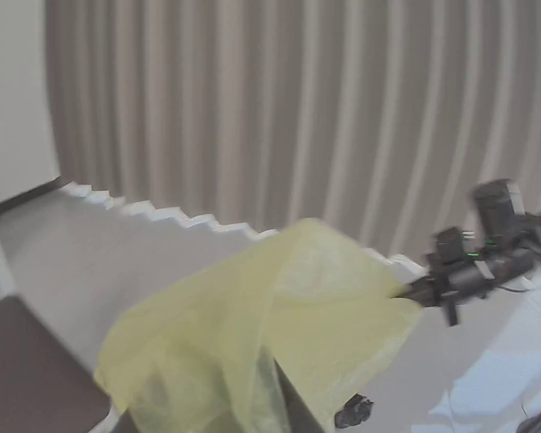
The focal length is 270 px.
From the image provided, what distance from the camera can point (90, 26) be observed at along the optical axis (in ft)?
3.343

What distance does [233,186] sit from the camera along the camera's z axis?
4.685 feet

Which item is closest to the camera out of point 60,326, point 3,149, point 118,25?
point 60,326

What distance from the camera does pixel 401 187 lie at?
4.450 ft

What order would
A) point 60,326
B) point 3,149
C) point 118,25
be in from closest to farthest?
point 60,326 < point 118,25 < point 3,149

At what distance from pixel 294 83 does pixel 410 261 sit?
1.164 meters

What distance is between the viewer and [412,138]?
48.58 inches

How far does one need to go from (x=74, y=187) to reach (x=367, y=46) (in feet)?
6.554

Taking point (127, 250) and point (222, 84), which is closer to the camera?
point (222, 84)

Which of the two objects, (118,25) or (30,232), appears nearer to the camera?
(118,25)

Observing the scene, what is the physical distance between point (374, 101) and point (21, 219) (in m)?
2.411

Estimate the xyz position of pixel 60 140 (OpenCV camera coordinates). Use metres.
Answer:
(-1.378, -0.475, 1.361)

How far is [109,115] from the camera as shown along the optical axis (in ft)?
4.225

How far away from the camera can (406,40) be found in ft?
3.394

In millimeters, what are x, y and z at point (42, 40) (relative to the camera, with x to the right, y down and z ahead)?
(-1420, -1106, 1052)

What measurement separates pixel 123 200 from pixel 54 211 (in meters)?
0.680

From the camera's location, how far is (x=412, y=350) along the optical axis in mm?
984

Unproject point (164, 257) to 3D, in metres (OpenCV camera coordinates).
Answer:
(-0.567, 0.234, 1.378)

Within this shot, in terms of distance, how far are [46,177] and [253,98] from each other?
1.653 meters

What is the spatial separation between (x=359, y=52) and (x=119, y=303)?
1.553m

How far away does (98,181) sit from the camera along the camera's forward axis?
147.3cm

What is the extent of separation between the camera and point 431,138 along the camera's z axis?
1224 millimetres

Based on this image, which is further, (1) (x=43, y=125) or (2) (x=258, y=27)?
(1) (x=43, y=125)
